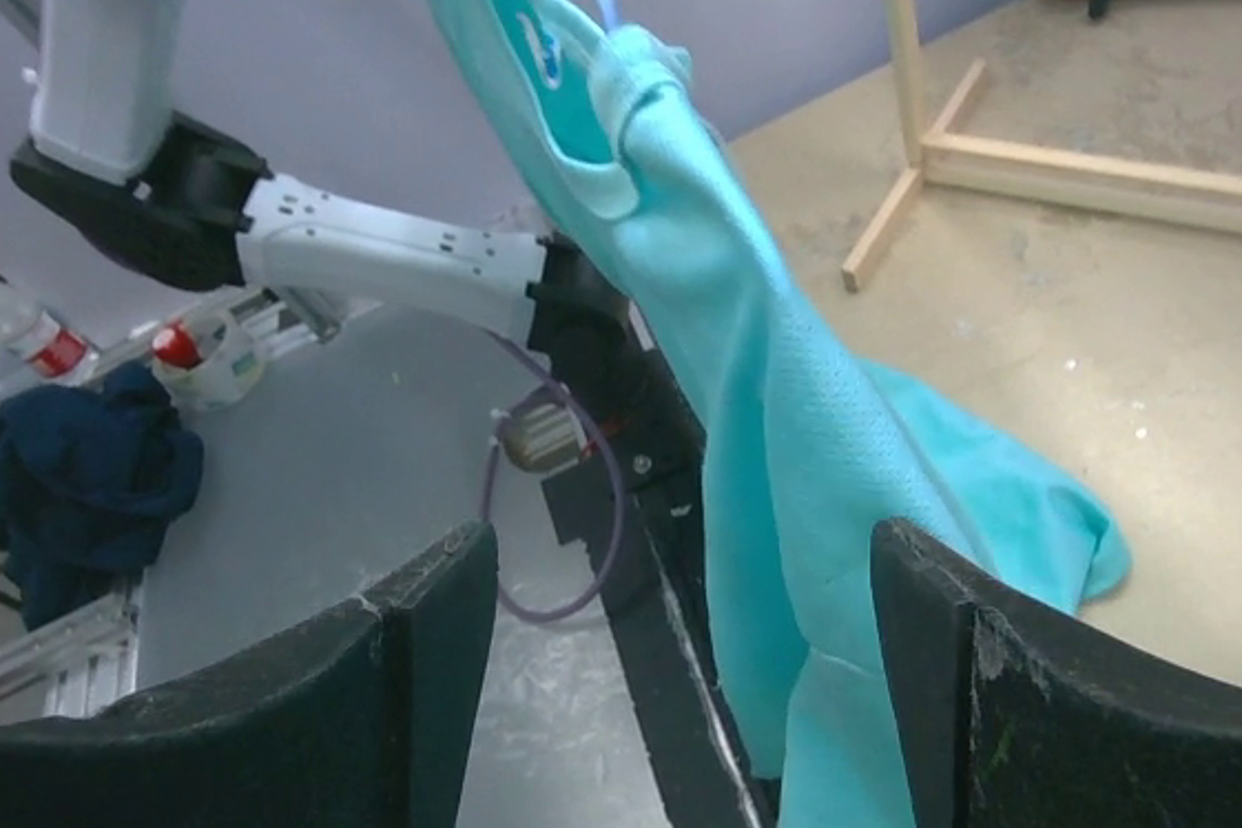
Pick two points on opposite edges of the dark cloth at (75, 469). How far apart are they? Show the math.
Physical size ≈ 17.8 cm
Edge pixels: (29, 392), (136, 571)
Size in pixels = √((136 − 29)² + (571 − 392)²) = 209 px
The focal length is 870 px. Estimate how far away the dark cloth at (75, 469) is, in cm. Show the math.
Distance = focal length × physical size ÷ size in pixels = 870 × 17.8 ÷ 209 = 74.1 cm
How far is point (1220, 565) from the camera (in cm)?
50.9
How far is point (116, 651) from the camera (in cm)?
74.1
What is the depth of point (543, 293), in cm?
58.1
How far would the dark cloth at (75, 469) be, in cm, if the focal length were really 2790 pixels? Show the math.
Distance = focal length × physical size ÷ size in pixels = 2790 × 17.8 ÷ 209 = 237.6 cm
